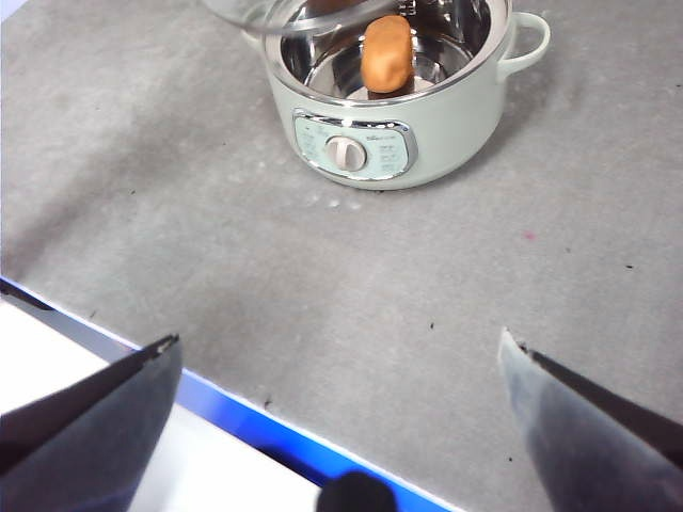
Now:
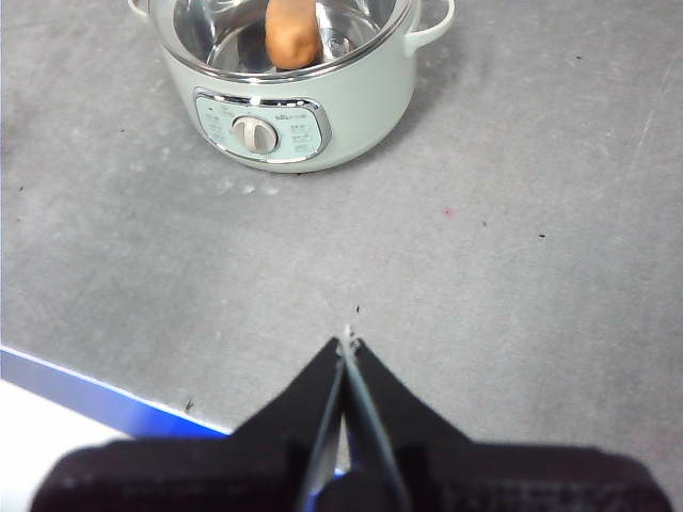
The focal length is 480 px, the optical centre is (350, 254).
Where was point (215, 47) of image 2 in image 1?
[312, 69]
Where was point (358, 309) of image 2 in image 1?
[432, 326]
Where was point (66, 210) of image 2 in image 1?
[171, 214]
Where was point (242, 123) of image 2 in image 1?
[335, 142]
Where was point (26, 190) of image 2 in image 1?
[137, 194]
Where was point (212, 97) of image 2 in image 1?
[310, 118]
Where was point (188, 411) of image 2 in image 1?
[266, 407]
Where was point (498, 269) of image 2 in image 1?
[580, 298]
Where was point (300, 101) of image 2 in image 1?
[390, 124]
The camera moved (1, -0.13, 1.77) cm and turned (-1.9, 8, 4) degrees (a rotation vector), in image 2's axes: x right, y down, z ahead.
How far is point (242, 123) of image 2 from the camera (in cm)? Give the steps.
Same point in image 1: (335, 142)
Lens distortion: small
Corrected for the turn = (335, 142) rotated by (1.9, -8, -4) degrees = (258, 127)
Shift in x = 258 - 242 = 16 px
Pixels from centre = 258 - 350 = -92 px
Depth = (focal length * move right - pixels from centre * move ahead) / shift = (480 * 1 - (-92) * 1.77) / 16 = (480 - (-162.84)) / 16 = 642.84 / 16 = 40.2 cm
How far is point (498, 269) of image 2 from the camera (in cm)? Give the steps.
Same point in image 1: (580, 298)
Lens distortion: small
Corrected for the turn = (580, 298) rotated by (1.9, -8, -4) degrees = (504, 267)
Shift in x = 504 - 498 = 6 px, too small to triangulate
Estimated depth ≈ 43.8 cm
